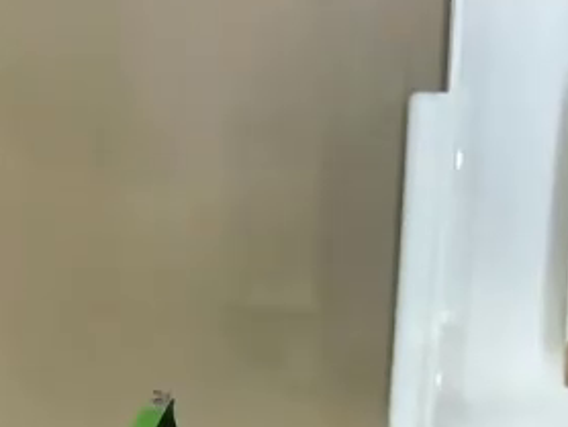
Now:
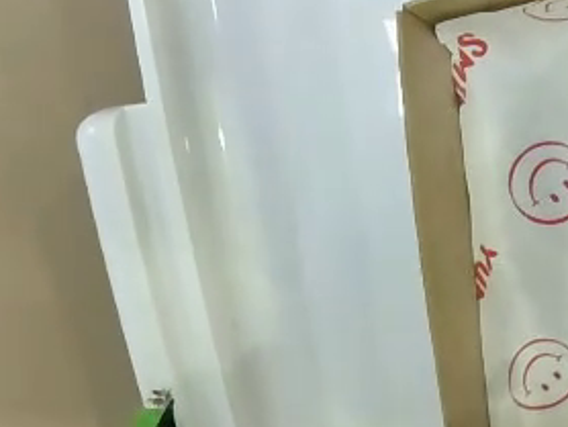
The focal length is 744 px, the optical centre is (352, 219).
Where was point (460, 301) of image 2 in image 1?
[563, 221]
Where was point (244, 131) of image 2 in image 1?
[475, 119]
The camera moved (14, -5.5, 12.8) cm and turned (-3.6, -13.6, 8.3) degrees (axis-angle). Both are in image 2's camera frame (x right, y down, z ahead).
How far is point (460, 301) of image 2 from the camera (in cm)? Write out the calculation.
Same point in image 1: (563, 221)
Lens distortion: too large to triangulate
Depth ~ 16.0 cm
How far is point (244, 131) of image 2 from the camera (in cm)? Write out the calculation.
Same point in image 1: (475, 119)
Lens distortion: small
Corrected for the turn = (475, 119) rotated by (3.6, 13.6, -8.3) degrees = (648, 31)
Parallax in x = 648 - 244 = 404 px
Pixels from centre = 648 - 352 = 296 px
Depth = (focal length * move right - pixels from centre * move ahead) / parallax = (744 * 14 - 296 * 12.8) / 404 = (10416 - 3788.8) / 404 = 6627.2 / 404 = 16.4 cm
